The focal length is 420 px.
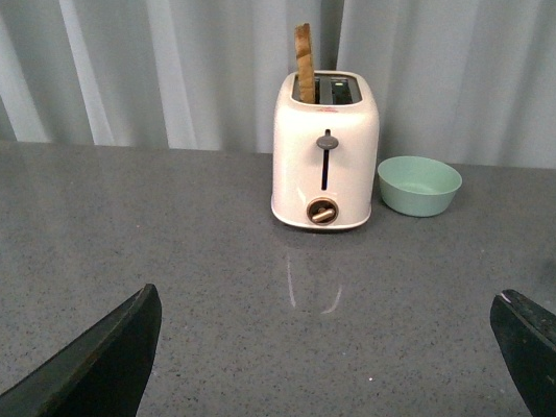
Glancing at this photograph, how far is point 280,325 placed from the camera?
16.34 inches

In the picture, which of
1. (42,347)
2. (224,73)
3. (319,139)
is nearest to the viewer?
(42,347)

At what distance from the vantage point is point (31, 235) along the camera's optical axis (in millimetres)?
557

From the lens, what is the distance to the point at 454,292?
0.45 metres

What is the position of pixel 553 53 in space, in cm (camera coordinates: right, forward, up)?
(42.6, 63.2, 23.9)

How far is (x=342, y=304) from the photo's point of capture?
0.44 m

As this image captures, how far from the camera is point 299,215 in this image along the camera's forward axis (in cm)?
53.4

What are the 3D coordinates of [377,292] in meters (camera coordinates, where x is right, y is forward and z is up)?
(0.110, 0.456, -0.093)

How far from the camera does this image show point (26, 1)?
27.36 inches

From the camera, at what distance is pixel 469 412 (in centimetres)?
33.2

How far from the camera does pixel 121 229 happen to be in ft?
1.86

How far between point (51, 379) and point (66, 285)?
45.3 cm

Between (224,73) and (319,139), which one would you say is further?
(224,73)

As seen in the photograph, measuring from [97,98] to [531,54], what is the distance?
725mm

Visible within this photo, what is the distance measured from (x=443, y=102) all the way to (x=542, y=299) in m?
0.36

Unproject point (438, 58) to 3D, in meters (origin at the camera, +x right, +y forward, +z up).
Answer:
(0.251, 0.646, 0.234)

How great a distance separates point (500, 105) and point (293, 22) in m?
0.37

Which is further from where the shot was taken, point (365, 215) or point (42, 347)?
point (365, 215)

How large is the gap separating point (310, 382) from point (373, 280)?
0.509ft

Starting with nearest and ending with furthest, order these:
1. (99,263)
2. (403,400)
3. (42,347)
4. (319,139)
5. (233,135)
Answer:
(403,400), (42,347), (319,139), (99,263), (233,135)

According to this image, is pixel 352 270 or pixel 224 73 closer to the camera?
pixel 352 270

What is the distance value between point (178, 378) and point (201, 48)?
0.53 meters

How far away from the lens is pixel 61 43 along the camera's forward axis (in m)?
0.72
